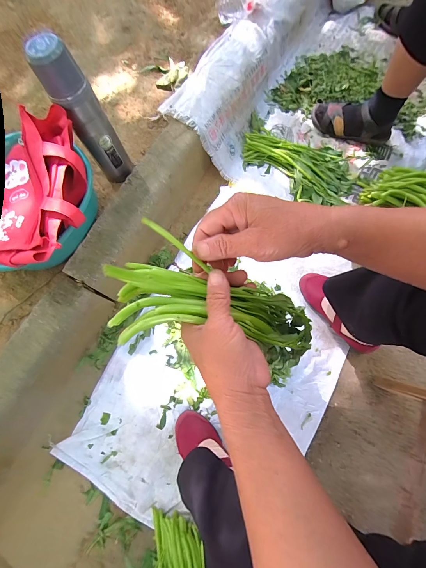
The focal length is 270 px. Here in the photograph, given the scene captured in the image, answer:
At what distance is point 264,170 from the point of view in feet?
2.64

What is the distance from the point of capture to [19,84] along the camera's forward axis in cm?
74.5

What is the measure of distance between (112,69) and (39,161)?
505 mm

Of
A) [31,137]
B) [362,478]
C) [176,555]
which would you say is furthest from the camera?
[362,478]

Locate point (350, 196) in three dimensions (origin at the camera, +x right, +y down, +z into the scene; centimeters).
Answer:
(39.4, -25.3, 77.1)

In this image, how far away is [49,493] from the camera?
0.60 meters

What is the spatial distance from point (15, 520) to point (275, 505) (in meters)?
0.72

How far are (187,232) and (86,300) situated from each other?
0.34 metres

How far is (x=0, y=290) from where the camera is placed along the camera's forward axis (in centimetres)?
61.2

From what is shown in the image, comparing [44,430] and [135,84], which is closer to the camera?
[44,430]

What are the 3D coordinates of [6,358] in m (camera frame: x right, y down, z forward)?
(-0.415, 0.149, 0.538)

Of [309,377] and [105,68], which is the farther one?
[105,68]

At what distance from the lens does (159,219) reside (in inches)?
27.29

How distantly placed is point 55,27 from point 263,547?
50.04 inches

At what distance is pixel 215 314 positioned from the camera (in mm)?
230

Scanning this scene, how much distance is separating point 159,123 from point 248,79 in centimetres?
28.0

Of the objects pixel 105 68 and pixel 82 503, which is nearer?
pixel 82 503

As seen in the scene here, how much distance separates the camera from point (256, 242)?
226mm

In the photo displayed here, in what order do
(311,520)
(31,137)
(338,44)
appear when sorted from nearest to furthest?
(311,520) < (31,137) < (338,44)

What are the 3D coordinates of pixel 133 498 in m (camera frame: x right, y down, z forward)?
(-0.175, 0.471, 0.590)

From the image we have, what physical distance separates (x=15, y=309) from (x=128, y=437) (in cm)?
38.9

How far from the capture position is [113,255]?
23.72 inches

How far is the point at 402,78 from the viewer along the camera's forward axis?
62.9 centimetres
